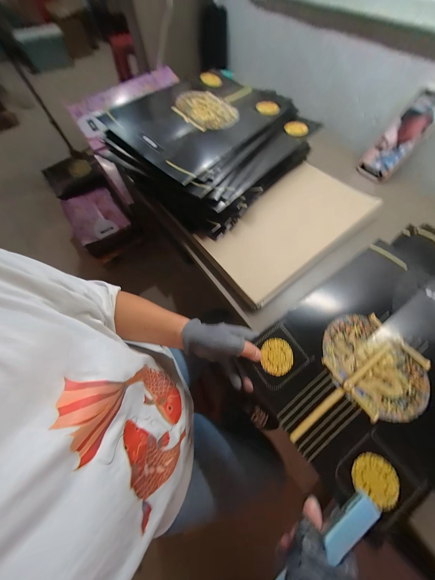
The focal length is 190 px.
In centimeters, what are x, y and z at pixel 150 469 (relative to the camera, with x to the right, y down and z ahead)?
(-8.3, 22.0, 23.0)

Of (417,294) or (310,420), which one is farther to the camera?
(417,294)

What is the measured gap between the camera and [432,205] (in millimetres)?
424

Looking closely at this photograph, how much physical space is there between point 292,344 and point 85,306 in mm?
320

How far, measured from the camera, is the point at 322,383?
0.974 ft

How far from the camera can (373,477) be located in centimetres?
25.0

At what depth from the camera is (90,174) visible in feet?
4.191

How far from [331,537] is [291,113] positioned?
76.0 centimetres

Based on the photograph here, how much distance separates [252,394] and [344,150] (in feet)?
3.146

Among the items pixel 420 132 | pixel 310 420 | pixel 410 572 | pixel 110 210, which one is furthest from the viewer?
pixel 110 210

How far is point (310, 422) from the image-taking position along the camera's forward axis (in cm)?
28.0

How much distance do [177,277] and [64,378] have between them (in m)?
1.204

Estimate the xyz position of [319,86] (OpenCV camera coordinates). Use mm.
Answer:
(352, -699, 644)

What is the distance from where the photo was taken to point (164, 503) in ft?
0.795

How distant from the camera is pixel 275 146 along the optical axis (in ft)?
1.440

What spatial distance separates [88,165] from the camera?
1299 mm

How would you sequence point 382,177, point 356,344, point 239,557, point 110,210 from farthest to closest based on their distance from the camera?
point 110,210 > point 239,557 > point 382,177 > point 356,344

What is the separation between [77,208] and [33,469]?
4.808 ft

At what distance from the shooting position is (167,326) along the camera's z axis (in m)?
0.325

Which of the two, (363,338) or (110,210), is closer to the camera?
(363,338)

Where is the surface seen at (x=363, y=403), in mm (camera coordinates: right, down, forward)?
(219, 170, 280)

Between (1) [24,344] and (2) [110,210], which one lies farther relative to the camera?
(2) [110,210]

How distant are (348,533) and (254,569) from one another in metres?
0.945
